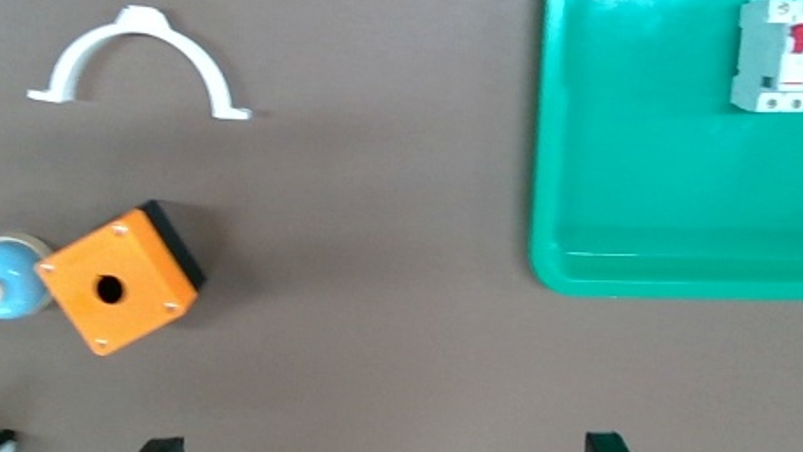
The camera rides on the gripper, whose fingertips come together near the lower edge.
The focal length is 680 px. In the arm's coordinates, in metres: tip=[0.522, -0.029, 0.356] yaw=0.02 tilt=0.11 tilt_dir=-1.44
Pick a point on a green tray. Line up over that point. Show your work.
Green tray: pixel (674, 193)
Spot straight below the gripper: (405, 172)
Offset right in the image ≈ 0.209 m
Offset up in the image ≈ -0.020 m
Image right, in the arm's axes = (cos(yaw), sin(yaw)) = (cos(0.02), sin(0.02)) = (1.000, 0.020)
Image up, in the arm's axes = (-sin(yaw), cos(yaw)) = (-0.020, 1.000)
Move = offset right × image right + offset up × image up = 0.209 × (1.000, 0.020) + (-0.020) × (-0.020, 1.000) = (0.209, -0.016) m
Target = tip + move = (0.522, -0.029) + (0.209, -0.016) = (0.731, -0.045) m
Length of the move = √(0.209² + (-0.016)²) = 0.210 m
Lined up already (within 0.02 m)? 0.210 ≥ 0.02, so no
